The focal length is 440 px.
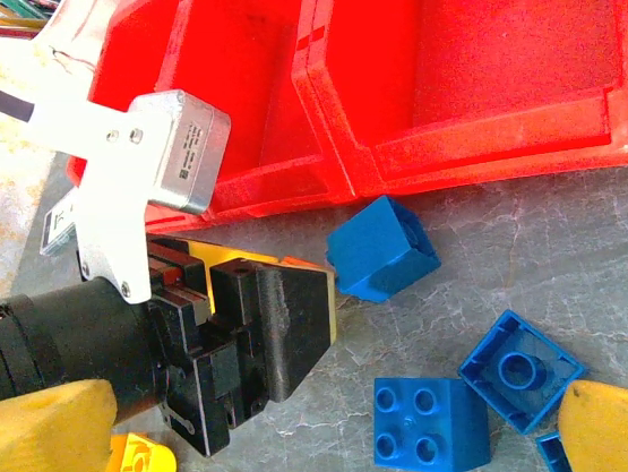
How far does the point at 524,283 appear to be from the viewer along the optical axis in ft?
0.600

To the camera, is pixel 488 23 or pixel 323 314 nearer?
pixel 323 314

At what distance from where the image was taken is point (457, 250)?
206mm

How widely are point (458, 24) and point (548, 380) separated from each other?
0.190 m

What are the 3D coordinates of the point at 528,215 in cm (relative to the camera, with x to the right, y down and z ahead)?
(9.5, -0.9, 18.9)

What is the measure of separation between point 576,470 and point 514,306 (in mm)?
104

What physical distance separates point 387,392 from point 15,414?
12.3 cm

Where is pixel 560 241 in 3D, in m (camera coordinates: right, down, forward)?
(0.103, 0.002, 0.178)

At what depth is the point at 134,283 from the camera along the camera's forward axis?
162 mm

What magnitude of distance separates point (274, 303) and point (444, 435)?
0.078 metres

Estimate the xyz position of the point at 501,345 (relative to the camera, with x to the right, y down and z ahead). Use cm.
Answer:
(7.6, 4.4, 17.3)

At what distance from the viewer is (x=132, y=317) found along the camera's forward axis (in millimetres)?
163

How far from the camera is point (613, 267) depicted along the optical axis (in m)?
0.163

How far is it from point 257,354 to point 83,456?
3.87 inches

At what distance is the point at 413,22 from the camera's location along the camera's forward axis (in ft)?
0.828

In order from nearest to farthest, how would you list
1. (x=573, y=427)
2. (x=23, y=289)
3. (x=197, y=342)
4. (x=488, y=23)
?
(x=573, y=427) → (x=197, y=342) → (x=488, y=23) → (x=23, y=289)

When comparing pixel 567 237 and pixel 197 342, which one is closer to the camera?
pixel 197 342

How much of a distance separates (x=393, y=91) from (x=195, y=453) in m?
0.248

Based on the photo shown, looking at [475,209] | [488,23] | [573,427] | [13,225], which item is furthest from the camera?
[13,225]

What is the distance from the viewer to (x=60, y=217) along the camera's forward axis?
0.511 meters

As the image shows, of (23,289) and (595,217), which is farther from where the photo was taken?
(23,289)

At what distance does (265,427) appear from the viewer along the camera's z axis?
251 millimetres

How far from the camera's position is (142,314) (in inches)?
6.49
